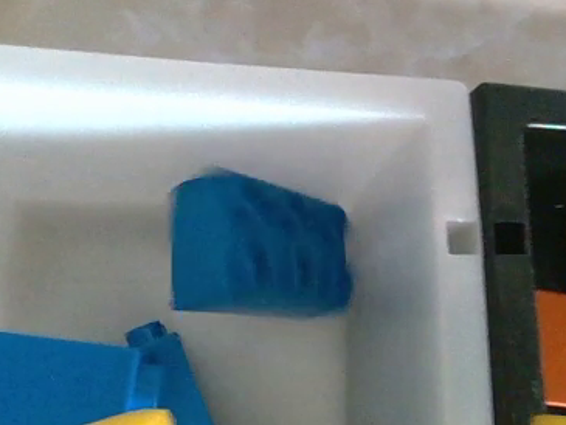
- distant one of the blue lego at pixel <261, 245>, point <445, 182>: blue lego at pixel <261, 245>
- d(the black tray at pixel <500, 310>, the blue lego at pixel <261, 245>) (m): 0.060
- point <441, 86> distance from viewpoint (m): 0.128
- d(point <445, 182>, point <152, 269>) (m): 0.099
